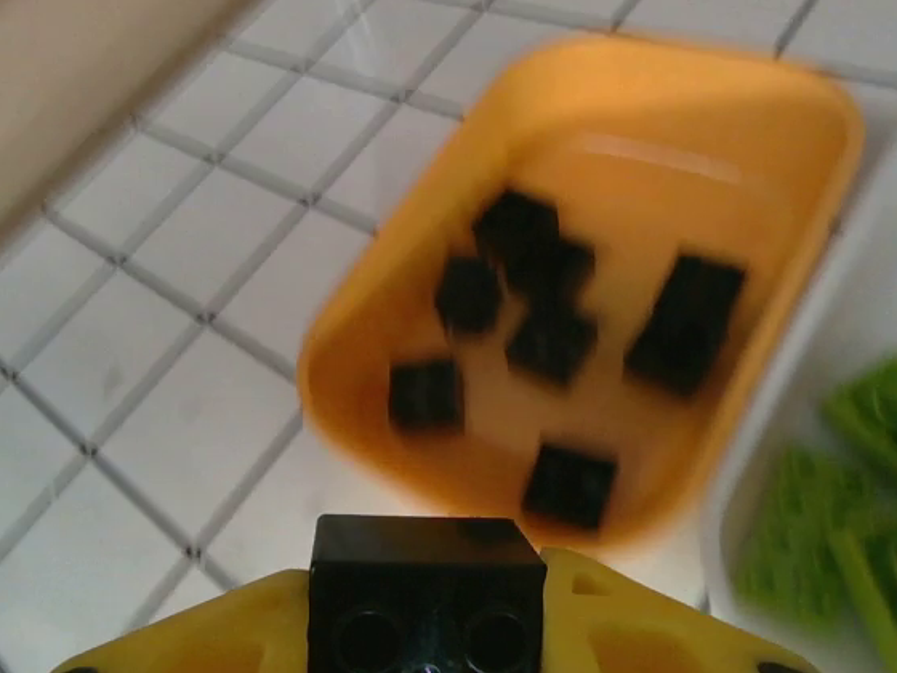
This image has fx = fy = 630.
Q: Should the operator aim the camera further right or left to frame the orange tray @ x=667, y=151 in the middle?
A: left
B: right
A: B: right
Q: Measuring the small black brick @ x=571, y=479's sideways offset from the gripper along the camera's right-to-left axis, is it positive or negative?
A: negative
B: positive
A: A: negative
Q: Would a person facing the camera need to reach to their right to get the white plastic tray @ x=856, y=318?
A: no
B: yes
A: A: no
